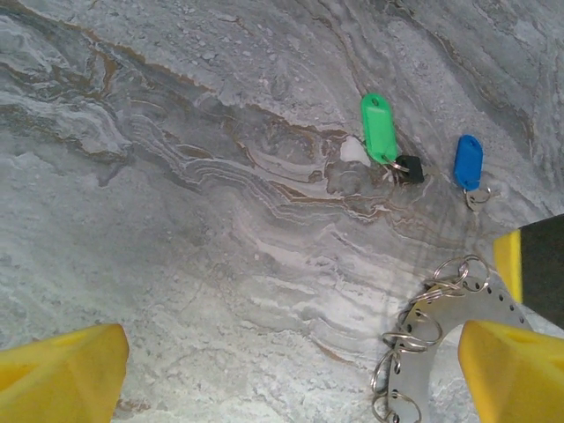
Which edge of the photo, left or right, is the blue-headed small key at pixel column 469, row 159 farther from?
Left

Would the green key at pixel column 379, row 129 have to shift left in the image to move horizontally toward the blue-headed small key at pixel column 469, row 159?
No

Which side of the gripper, from the camera's view, would a correct description put the green key at pixel column 379, row 129 on, right or left?
Right

